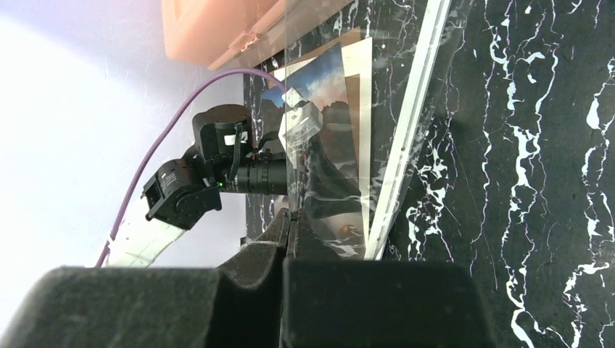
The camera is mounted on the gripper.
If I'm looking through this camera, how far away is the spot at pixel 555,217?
0.305 metres
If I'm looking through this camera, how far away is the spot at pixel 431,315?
0.030 metres
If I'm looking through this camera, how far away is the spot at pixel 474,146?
0.365 metres
